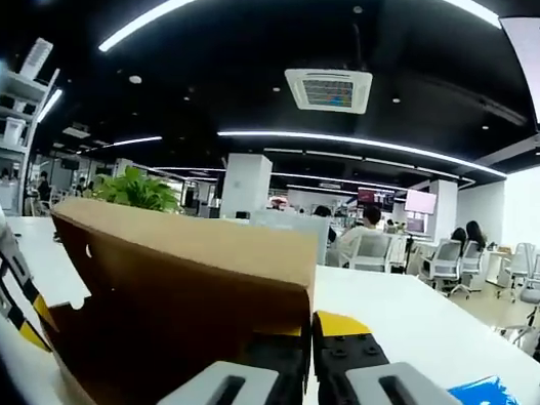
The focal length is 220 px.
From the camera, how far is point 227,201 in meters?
5.317

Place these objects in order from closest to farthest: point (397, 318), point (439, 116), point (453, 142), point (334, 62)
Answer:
point (397, 318) → point (334, 62) → point (439, 116) → point (453, 142)

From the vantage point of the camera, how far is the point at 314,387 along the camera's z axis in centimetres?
21.3

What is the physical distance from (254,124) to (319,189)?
2086mm

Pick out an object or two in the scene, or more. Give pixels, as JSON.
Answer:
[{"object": "box", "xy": [194, 313]}]

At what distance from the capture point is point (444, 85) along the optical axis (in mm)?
1676

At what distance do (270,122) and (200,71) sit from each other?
5.509 ft

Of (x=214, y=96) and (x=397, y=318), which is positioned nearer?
(x=397, y=318)

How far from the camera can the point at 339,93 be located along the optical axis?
7.528ft

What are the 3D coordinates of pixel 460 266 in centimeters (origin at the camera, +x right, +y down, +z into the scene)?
(264.4, 88.1, 205.3)

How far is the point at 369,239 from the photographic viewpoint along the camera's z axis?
222.1 centimetres

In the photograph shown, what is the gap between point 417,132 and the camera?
299.7cm

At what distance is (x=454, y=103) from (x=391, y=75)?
1056 millimetres

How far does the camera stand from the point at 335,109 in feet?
8.817

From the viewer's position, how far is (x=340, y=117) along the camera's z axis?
3.180 m

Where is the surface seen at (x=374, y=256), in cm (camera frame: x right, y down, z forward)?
(119.5, 62.7, 222.8)

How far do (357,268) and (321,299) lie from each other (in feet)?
6.454

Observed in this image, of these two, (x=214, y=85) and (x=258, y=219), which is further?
(x=214, y=85)
